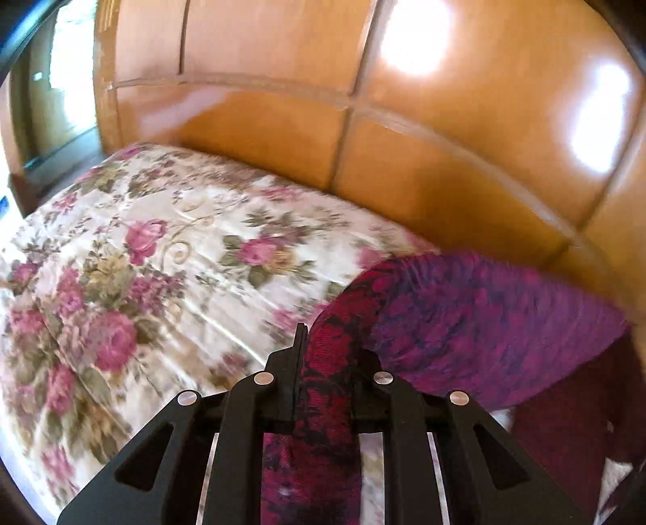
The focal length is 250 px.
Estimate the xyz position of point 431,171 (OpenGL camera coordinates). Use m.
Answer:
(0.151, 0.136, -0.304)

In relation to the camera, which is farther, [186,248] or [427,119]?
[427,119]

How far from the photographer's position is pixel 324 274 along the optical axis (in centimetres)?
21.6

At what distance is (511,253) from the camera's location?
1.026 feet

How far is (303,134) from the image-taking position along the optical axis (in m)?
0.35

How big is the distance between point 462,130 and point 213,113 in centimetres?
42.4

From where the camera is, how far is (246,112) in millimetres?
350

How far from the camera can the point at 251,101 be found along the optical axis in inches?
13.07

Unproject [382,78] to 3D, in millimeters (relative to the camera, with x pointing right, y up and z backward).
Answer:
(76, 246, -243)

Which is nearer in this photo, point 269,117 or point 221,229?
point 221,229

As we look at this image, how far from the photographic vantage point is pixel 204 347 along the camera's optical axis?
160mm

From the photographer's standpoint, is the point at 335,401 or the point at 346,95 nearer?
the point at 335,401

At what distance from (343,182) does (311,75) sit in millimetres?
179

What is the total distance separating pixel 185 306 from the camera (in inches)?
6.91

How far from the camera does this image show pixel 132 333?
0.15 m

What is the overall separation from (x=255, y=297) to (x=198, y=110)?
16.99 inches

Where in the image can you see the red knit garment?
(485,323)

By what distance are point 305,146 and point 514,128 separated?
12.27 inches
